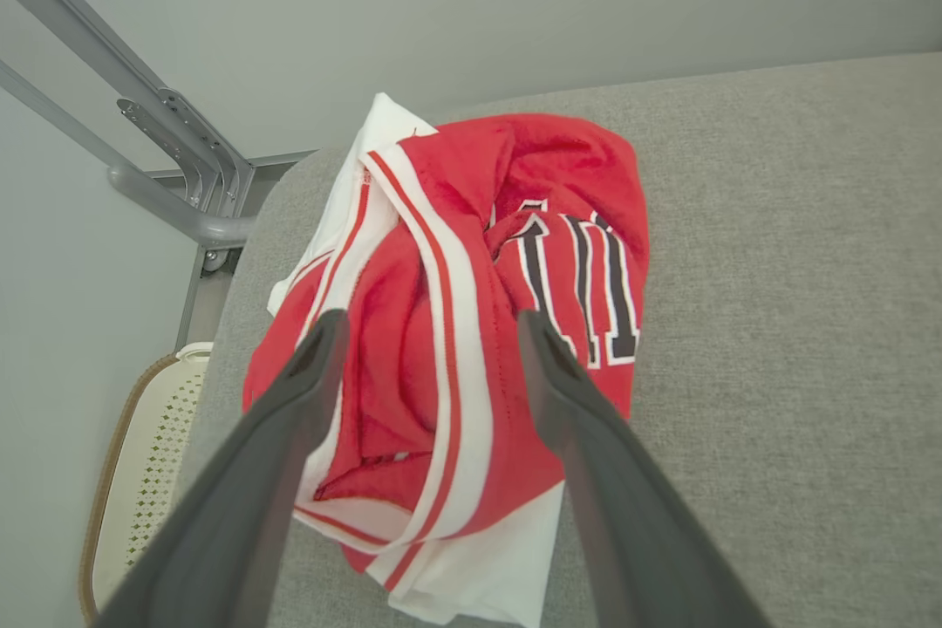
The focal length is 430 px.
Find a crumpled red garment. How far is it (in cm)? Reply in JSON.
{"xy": [559, 174], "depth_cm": 18.1}
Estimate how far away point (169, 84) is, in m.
0.582
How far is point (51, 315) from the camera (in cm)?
44.8
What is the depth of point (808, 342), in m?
0.148
